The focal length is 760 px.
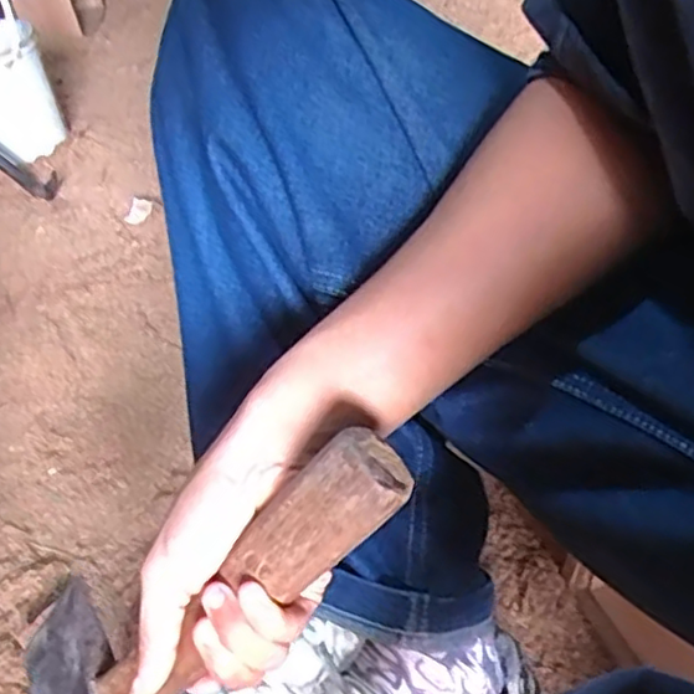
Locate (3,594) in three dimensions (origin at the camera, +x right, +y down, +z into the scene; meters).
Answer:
(-0.289, 0.208, 0.611)

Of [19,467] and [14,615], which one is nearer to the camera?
[14,615]

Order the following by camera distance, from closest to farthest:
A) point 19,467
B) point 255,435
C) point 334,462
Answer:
point 334,462
point 255,435
point 19,467

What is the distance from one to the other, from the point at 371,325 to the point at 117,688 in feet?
0.707

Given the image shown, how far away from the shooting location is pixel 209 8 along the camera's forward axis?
39.6cm

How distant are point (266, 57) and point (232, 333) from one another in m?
0.153

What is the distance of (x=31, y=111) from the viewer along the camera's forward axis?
3.583 ft

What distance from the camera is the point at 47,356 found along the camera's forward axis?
84.0 centimetres

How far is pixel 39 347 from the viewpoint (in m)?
0.852

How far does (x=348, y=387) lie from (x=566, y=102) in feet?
0.492

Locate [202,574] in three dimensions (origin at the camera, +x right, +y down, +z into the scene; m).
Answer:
(-0.061, 0.096, 0.314)

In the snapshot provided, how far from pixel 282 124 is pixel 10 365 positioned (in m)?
0.575

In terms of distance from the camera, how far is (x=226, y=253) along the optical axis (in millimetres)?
435

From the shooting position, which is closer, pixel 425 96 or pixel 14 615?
pixel 425 96

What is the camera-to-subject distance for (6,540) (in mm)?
659

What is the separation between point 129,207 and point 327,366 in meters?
0.803

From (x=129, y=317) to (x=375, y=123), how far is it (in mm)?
579

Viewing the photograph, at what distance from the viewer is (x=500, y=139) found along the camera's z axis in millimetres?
350

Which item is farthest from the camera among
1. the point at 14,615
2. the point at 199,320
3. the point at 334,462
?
the point at 14,615

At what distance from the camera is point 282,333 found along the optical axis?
42.6cm

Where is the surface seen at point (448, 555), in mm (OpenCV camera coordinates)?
(59, 121, 444)

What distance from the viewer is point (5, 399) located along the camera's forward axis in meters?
0.789

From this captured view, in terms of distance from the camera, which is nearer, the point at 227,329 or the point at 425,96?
the point at 425,96
